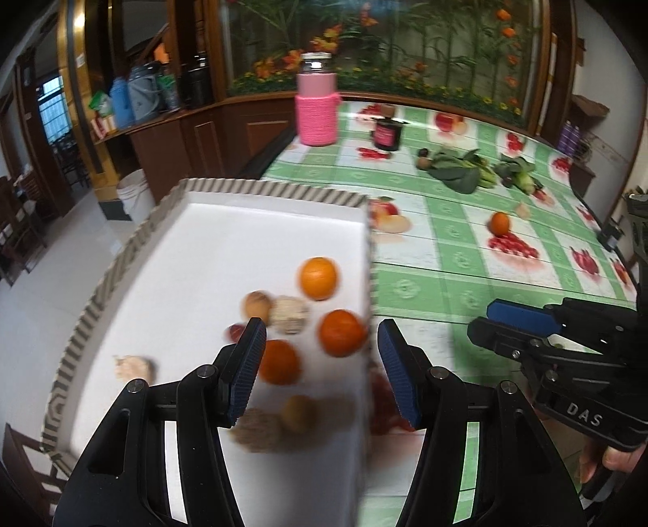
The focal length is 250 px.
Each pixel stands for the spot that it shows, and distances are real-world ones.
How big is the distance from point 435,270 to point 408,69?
4.153 feet

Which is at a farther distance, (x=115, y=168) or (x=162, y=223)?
(x=115, y=168)

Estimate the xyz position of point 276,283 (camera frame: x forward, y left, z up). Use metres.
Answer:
(0.213, 0.038, -0.016)

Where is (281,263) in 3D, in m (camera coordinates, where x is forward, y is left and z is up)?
(0.228, 0.037, 0.001)

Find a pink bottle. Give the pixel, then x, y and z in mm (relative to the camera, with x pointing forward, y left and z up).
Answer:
(317, 108), at (381, 7, 278)

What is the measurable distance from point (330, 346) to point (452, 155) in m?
0.388

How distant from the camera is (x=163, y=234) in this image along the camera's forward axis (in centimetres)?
23.6

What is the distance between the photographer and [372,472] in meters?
0.116

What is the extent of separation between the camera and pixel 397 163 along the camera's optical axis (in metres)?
0.396

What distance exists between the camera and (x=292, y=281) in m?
0.215

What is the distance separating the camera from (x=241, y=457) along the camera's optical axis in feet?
0.383

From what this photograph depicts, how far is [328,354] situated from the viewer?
0.563ft

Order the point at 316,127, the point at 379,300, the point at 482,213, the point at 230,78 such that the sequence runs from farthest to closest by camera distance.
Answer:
the point at 230,78 → the point at 316,127 → the point at 482,213 → the point at 379,300

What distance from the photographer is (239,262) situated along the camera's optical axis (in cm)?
22.6

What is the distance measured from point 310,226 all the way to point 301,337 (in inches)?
5.06

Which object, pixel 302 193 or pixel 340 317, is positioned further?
pixel 302 193

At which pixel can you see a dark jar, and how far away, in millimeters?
(387,134), 411 millimeters

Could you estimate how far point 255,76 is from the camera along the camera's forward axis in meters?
1.010

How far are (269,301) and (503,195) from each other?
0.426 meters
